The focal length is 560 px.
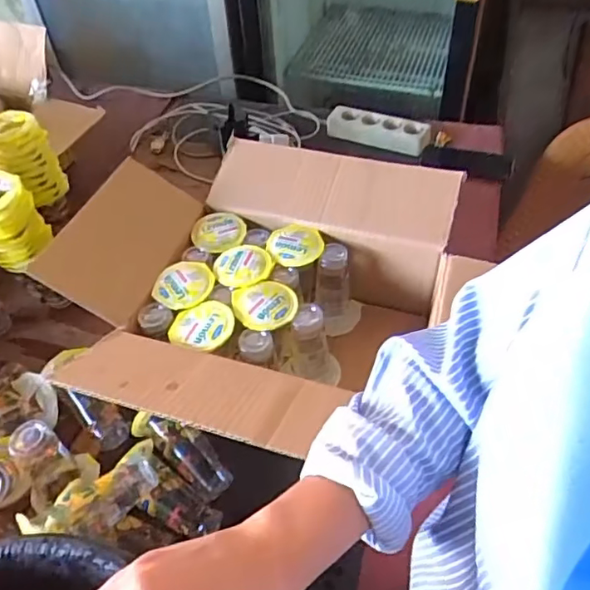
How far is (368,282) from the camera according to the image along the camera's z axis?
78.2 centimetres

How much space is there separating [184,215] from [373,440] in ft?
1.678

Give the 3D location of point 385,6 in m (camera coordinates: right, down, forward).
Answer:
(0.293, -0.938, 1.829)

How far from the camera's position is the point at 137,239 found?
2.350 feet

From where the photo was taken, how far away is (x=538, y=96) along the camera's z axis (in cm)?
162.1

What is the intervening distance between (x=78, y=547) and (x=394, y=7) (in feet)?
6.169

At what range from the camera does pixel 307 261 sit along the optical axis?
71.9 centimetres

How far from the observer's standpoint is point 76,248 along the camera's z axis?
0.659 m

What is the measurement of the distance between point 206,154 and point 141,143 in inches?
5.14

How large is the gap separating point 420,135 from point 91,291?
0.722m

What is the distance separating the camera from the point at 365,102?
1424 millimetres

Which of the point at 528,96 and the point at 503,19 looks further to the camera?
the point at 528,96

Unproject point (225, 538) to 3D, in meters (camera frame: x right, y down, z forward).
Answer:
(-0.036, 0.125, 0.290)

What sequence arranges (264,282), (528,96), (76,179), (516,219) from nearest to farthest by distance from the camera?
(264,282), (76,179), (516,219), (528,96)

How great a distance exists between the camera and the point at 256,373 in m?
0.579

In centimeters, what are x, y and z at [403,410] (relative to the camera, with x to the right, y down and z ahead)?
(7.1, 7.5, 36.8)

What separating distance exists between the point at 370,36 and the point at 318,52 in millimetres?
197

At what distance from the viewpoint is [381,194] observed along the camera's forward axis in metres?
0.780

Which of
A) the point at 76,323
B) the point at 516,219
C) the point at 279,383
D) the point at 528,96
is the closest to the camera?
the point at 279,383

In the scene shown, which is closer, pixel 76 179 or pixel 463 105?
pixel 76 179

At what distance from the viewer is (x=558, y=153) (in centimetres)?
121.0

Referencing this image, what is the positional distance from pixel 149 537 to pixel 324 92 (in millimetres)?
1192
